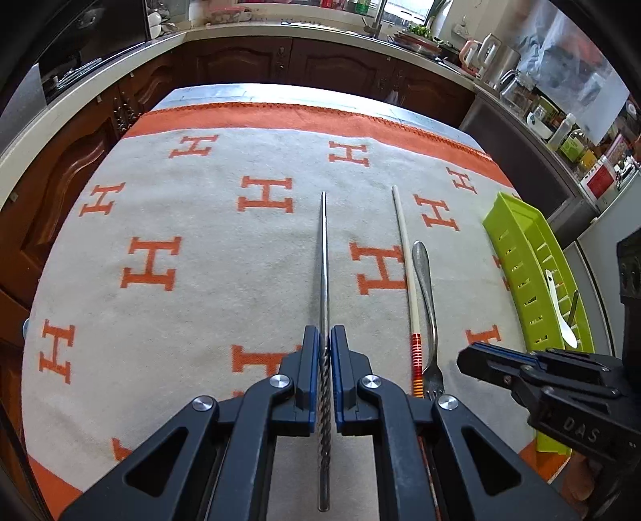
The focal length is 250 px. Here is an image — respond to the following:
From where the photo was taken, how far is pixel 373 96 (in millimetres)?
725

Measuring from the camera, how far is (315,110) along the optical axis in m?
0.302

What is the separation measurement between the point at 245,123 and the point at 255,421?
309 mm

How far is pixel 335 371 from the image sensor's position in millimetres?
87

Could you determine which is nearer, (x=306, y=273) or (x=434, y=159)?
(x=306, y=273)

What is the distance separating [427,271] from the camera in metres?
0.191

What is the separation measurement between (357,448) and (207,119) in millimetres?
371

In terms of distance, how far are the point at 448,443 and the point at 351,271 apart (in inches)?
5.43

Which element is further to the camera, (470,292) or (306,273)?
(470,292)

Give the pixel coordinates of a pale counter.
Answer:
(100, 79)

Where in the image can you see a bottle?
(561,132)

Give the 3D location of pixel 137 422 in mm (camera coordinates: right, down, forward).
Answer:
(-109, 90, 96)

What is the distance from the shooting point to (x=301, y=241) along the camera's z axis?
182 millimetres

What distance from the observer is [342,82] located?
0.672 meters

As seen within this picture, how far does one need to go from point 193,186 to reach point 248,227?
7.3 centimetres

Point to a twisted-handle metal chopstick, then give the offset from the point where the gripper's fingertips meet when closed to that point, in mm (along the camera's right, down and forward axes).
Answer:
[324,248], offset (4, -52, 51)

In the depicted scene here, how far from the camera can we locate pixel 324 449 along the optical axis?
0.366ft

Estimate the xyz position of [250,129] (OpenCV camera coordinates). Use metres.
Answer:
(-0.081, -0.169, 0.250)

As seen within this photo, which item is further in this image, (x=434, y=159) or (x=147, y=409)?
(x=434, y=159)

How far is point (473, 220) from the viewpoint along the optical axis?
249 millimetres
